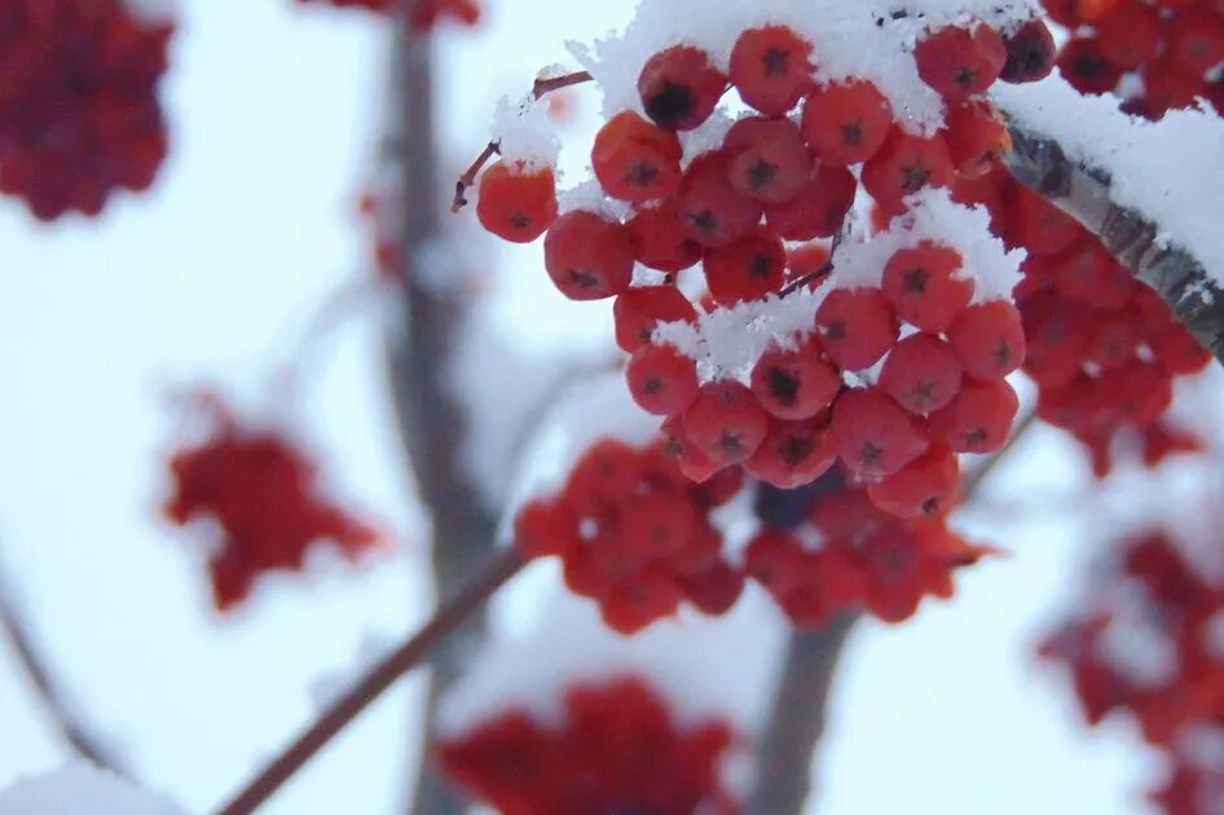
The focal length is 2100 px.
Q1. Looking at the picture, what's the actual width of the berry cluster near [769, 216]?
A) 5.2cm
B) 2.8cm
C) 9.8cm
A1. A)

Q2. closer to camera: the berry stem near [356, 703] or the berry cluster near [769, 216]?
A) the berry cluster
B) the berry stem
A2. A)

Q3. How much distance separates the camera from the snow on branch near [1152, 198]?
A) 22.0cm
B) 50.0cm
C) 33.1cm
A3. A)

